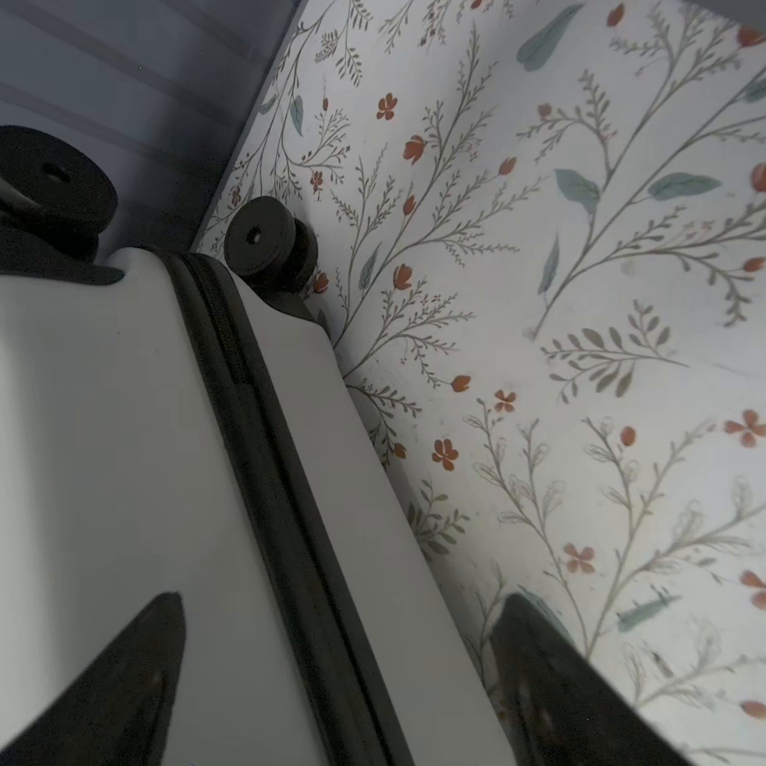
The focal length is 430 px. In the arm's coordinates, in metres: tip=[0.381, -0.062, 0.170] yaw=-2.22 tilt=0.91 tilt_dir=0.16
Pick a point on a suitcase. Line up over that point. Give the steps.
Suitcase: at (113, 477)
Where the gripper would land: (554, 512)
Gap right in the picture ≈ -0.090 m
Gap up in the picture ≈ 0.024 m
Picture right, in the arm's axes = (cos(yaw), sin(yaw)) = (cos(-2.22), sin(-2.22)) = (-0.605, -0.797)
Picture up, in the arm's axes = (-sin(yaw), cos(yaw)) = (0.797, -0.605)
Move = gap right × picture right + gap up × picture up = -0.090 × (-0.605, -0.797) + 0.024 × (0.797, -0.605) = (0.074, 0.057) m
Goal = tip + move = (0.381, -0.062) + (0.074, 0.057) = (0.455, -0.005) m
Length of the move = √(0.074² + 0.057²) = 0.093 m
Already lined up (within 0.02 m)? 0.093 ≥ 0.02, so no
